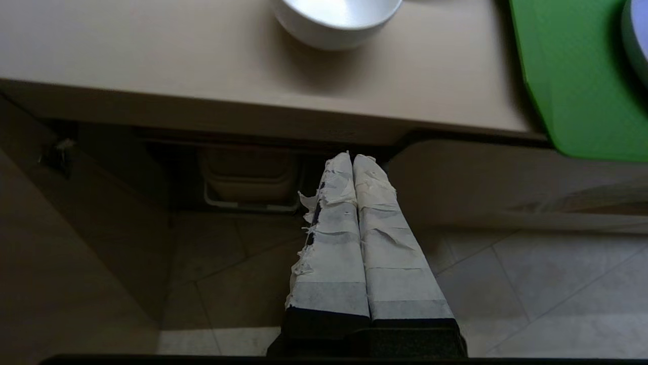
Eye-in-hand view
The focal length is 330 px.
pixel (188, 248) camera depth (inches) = 42.5
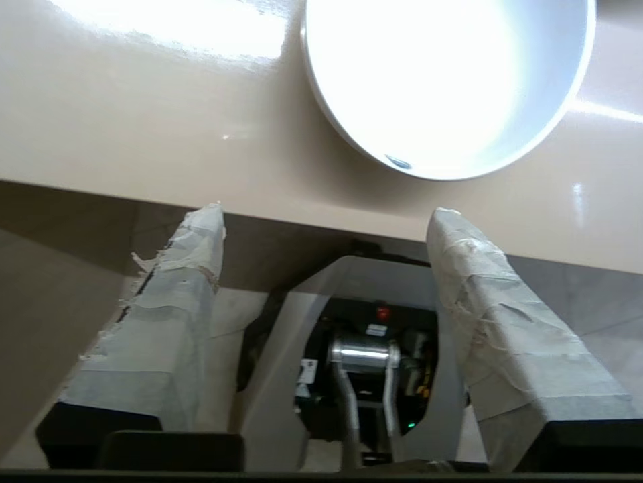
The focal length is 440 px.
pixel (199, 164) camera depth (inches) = 8.3
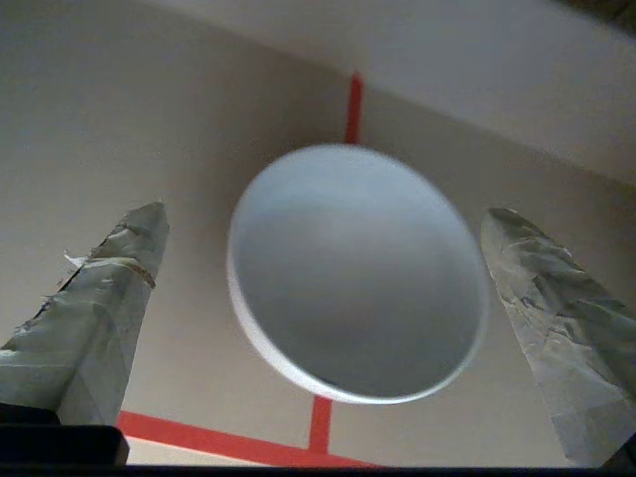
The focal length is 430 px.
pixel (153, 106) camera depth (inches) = 9.6
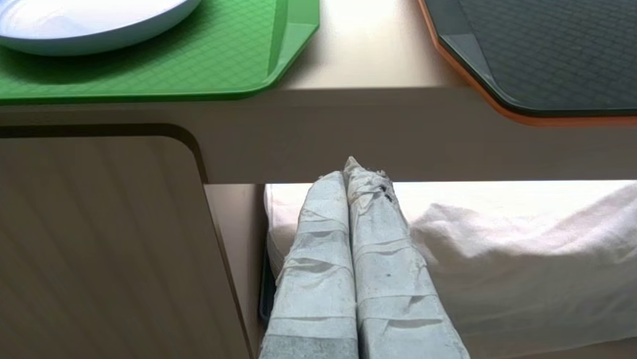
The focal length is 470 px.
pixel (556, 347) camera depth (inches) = 26.8
